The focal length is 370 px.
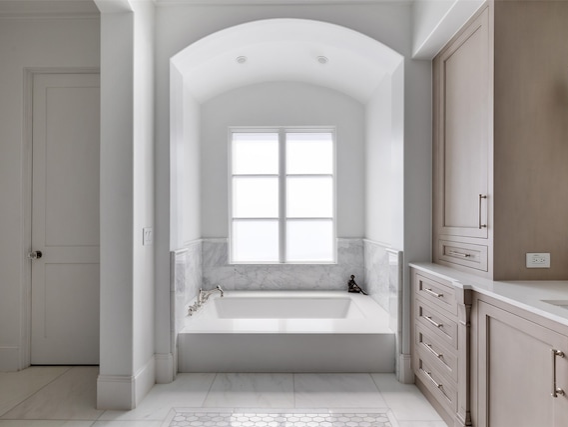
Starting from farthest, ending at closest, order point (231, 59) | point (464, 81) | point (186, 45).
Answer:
point (231, 59)
point (186, 45)
point (464, 81)

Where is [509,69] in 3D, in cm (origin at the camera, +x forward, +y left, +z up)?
(188, -116, 74)

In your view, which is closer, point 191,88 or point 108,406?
point 108,406

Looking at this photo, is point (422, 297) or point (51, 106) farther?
point (51, 106)

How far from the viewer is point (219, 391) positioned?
8.18ft

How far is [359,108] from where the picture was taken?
4.03m

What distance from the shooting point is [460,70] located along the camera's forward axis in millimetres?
2261

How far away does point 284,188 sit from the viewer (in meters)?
4.12

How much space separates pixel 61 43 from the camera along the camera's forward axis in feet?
9.38

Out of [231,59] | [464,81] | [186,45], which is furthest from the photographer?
[231,59]

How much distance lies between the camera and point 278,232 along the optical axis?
13.5 ft

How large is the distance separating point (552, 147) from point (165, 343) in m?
2.67

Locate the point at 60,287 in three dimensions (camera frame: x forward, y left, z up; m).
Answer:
(2.89, 1.74, -0.57)

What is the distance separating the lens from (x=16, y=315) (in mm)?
2874

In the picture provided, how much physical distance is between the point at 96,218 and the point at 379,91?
105 inches

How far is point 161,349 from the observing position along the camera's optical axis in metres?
2.66

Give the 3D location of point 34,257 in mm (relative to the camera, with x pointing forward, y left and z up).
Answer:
(2867, 1922, -338)

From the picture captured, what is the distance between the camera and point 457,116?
2298mm

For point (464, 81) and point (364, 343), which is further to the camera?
point (364, 343)

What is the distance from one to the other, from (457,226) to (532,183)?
20.1 inches

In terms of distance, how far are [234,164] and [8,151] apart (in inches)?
79.1

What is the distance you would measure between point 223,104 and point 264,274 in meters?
1.90

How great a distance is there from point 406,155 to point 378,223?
99 centimetres
